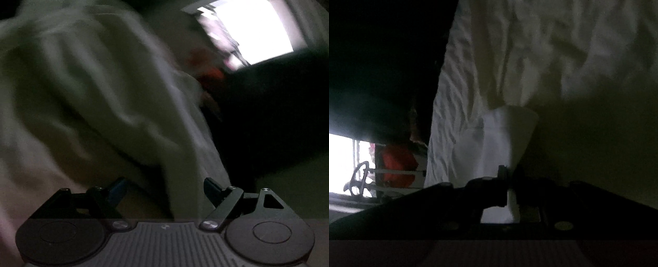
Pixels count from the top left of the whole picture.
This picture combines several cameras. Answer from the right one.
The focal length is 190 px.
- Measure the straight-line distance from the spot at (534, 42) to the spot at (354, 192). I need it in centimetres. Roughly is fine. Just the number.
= 126
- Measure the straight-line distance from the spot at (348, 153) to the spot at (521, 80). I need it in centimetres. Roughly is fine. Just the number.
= 194
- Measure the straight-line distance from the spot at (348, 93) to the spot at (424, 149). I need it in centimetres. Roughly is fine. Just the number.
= 76
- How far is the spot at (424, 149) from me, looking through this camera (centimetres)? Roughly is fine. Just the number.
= 141
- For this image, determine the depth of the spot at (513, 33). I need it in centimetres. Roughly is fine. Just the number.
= 25
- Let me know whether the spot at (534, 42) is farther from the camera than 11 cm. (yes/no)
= Yes
